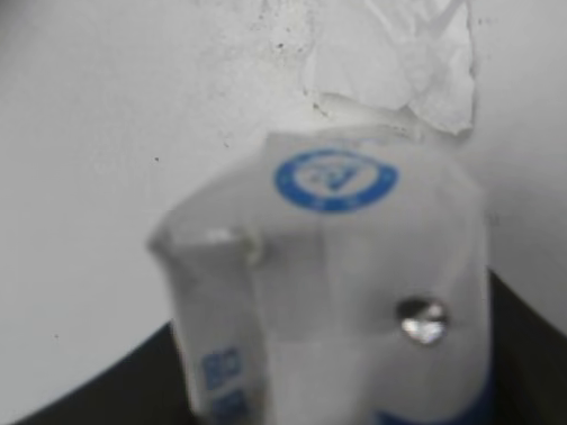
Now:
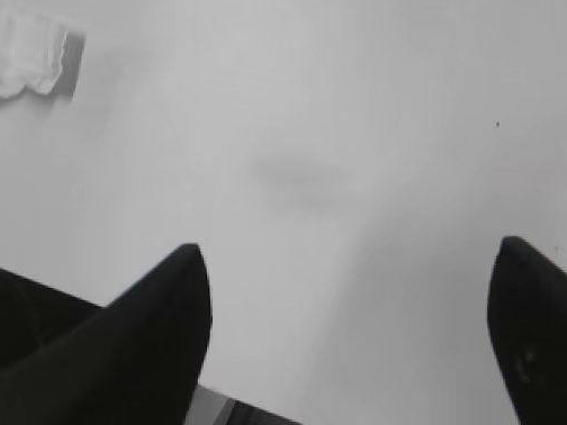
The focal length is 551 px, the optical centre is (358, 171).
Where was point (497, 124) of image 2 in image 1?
out of view
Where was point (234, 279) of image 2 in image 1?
out of view
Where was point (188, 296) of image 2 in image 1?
on the gripper
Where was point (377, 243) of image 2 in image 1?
out of view
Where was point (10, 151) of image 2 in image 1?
out of view
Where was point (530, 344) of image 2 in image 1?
on the gripper
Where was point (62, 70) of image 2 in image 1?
out of view
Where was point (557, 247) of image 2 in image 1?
out of view
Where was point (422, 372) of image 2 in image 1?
out of view
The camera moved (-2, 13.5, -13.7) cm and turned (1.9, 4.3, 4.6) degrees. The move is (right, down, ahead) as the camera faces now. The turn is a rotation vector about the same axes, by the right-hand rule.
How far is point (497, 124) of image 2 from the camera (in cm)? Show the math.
Match in image 1: out of view, so can't triangulate
Depth ~ 30.6 cm
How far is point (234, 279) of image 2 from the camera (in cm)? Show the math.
Match in image 1: out of view, so can't triangulate
Depth ~ 31.3 cm
